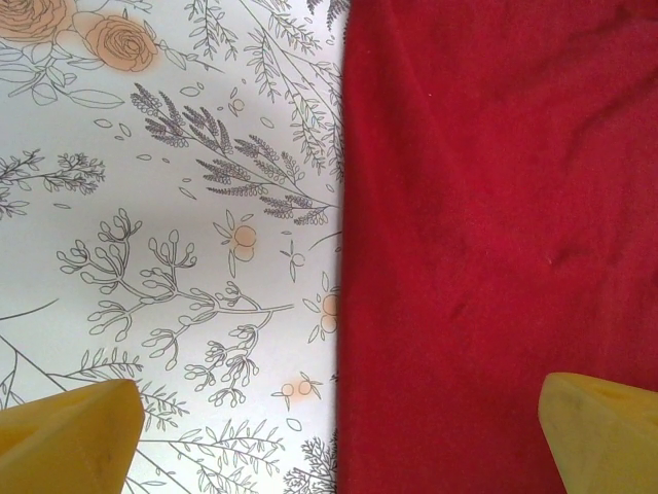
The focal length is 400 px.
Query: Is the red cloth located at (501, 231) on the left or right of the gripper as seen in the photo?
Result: right
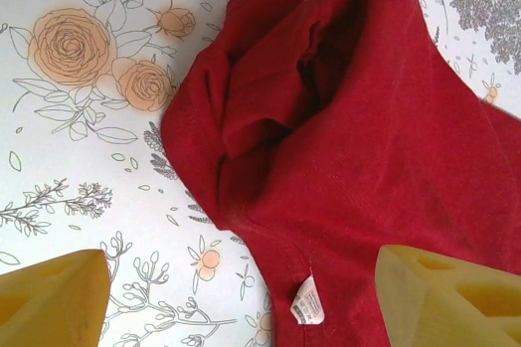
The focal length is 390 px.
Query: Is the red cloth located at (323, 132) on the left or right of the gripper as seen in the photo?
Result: right
